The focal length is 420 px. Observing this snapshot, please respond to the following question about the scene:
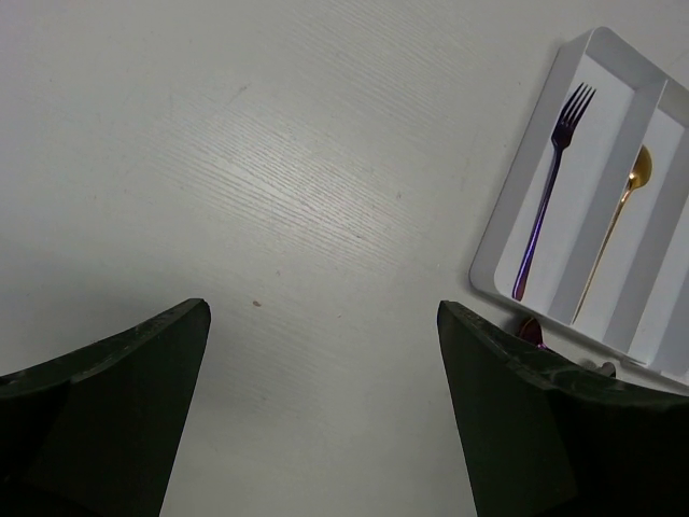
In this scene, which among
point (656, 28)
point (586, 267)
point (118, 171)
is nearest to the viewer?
point (118, 171)

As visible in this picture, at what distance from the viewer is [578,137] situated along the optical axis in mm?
420

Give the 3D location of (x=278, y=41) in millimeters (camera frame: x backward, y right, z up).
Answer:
(-335, -46, 176)

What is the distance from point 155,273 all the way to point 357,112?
0.209 m

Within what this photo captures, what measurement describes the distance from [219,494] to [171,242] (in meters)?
0.209

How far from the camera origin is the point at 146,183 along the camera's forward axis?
31.4 cm

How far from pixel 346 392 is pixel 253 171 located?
203 millimetres

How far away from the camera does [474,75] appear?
38.6 centimetres

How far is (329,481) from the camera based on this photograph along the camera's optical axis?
37.1cm

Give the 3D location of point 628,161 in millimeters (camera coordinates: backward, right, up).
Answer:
(-418, 292, 101)

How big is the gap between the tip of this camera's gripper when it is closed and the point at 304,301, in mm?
206

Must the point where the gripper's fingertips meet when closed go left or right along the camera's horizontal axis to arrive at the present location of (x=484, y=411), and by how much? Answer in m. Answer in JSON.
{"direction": "right", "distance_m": 0.042}

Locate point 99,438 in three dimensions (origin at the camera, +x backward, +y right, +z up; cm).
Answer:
(-8.4, -4.8, -3.6)

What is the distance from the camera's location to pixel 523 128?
0.406 m

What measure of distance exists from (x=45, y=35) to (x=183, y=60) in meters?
0.090

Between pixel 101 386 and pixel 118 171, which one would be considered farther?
pixel 118 171

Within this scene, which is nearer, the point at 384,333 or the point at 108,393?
the point at 108,393

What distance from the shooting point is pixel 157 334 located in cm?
11.0

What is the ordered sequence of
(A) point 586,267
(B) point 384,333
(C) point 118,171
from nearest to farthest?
(C) point 118,171, (B) point 384,333, (A) point 586,267

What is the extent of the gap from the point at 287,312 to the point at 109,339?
24.9 centimetres

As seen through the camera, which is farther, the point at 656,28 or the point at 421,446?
the point at 656,28

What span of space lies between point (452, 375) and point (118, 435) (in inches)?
3.73

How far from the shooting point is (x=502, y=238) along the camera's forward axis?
374 mm

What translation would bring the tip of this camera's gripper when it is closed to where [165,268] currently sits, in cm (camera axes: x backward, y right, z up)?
(-17.2, -12.5, 1.2)

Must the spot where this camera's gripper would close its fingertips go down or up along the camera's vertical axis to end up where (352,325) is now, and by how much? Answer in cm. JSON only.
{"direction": "down", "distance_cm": 3.8}

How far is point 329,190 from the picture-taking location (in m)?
0.354

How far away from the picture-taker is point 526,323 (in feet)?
1.322
